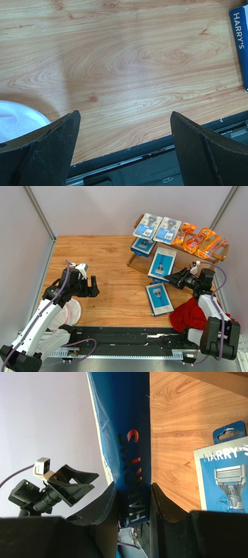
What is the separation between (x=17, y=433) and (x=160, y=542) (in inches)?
37.19

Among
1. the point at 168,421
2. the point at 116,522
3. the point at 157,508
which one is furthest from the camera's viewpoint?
the point at 168,421

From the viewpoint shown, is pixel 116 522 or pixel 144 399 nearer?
pixel 144 399

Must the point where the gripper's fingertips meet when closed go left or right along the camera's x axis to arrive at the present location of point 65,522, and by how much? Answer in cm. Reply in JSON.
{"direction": "left", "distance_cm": 2.3}

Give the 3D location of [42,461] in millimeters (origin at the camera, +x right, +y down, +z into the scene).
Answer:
(-235, -8, 494)

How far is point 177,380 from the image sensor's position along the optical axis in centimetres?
35.2

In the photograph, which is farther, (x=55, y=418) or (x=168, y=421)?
(x=55, y=418)

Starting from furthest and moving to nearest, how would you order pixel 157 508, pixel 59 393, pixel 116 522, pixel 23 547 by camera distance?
pixel 59 393
pixel 116 522
pixel 157 508
pixel 23 547

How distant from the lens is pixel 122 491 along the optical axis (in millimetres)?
115

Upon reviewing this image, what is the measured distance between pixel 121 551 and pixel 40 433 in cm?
78.0

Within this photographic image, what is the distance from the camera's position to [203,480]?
0.822ft

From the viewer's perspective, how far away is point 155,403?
1.508 ft

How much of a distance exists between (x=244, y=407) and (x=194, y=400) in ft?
0.356

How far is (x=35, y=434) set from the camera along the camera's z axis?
84.7 centimetres

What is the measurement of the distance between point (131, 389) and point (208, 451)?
194 mm

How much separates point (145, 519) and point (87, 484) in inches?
14.66

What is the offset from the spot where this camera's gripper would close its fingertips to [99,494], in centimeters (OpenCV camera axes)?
(-15.2, 16.0, 84.5)

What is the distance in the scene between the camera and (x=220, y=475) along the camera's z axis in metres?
0.219

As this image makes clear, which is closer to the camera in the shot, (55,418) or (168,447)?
(168,447)

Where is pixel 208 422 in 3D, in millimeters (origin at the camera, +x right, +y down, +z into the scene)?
(144, -73, 273)

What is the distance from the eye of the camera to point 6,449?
82.5cm

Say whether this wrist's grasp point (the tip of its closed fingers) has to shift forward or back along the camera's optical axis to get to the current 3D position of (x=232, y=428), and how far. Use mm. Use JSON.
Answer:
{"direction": "forward", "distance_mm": 55}

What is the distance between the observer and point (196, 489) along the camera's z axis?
0.319m

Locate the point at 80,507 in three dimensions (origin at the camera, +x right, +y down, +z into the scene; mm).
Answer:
(-249, 243, 978)

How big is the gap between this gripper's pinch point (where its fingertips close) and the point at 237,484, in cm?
14.0

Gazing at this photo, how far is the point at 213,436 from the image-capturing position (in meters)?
0.237

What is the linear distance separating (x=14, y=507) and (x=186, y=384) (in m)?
0.965
